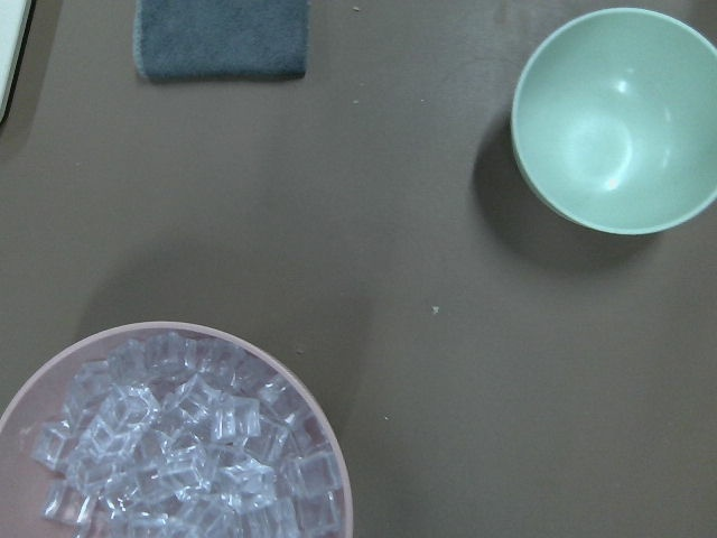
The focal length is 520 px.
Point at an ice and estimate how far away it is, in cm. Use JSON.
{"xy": [68, 507], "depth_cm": 30.1}
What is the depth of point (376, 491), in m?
0.357
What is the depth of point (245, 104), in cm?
37.1
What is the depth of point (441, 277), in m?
0.360
